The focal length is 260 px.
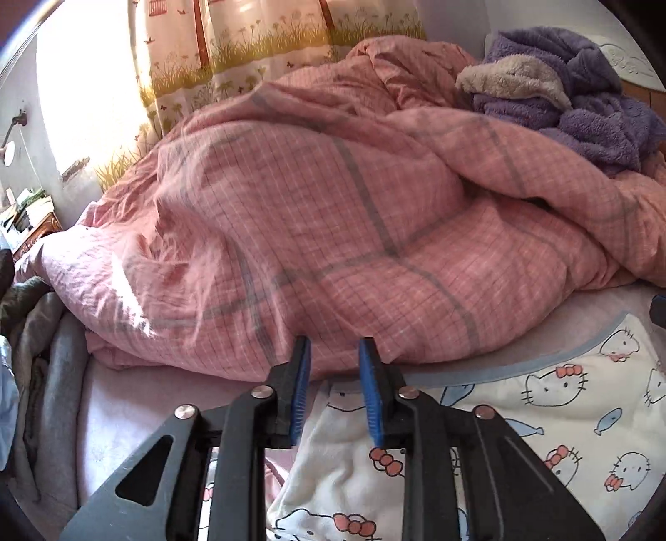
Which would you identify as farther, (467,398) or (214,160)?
(214,160)

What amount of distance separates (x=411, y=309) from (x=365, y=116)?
0.157 meters

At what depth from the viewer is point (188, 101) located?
68.9cm

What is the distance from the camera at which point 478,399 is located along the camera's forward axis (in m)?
0.122

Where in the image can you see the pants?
(562, 416)

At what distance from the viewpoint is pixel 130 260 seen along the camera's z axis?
0.161 metres

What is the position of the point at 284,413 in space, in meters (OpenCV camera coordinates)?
(-0.014, 0.042, 0.071)

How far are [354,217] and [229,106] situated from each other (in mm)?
148

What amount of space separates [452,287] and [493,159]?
0.401 ft

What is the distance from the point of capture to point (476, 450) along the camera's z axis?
0.170 feet

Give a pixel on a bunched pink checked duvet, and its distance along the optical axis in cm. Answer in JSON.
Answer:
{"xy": [333, 233], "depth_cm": 15.4}

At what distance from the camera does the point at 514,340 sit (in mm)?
148

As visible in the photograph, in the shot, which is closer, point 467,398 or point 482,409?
point 482,409

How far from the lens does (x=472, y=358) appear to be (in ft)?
0.483

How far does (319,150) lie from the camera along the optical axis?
0.162 m

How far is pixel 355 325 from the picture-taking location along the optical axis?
0.438ft

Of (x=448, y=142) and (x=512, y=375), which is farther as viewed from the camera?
(x=448, y=142)

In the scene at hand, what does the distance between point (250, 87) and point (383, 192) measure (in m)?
0.909

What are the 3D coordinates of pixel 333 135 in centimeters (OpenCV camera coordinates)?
(0.1, -10.4, 16.8)
